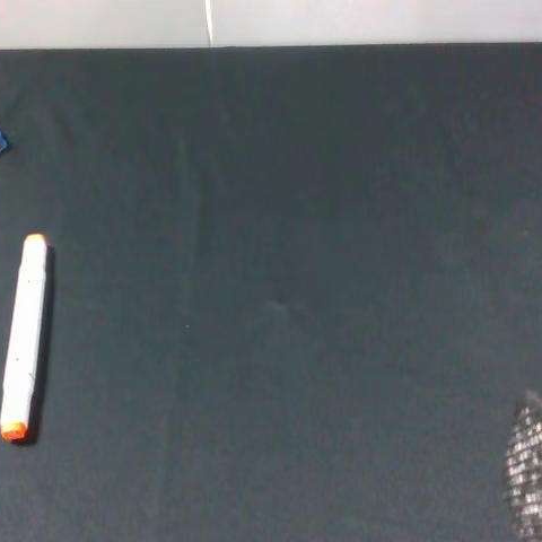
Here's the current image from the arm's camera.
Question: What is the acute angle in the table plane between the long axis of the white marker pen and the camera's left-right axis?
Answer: 83 deg

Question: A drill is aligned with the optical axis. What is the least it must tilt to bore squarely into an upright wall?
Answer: 49 deg

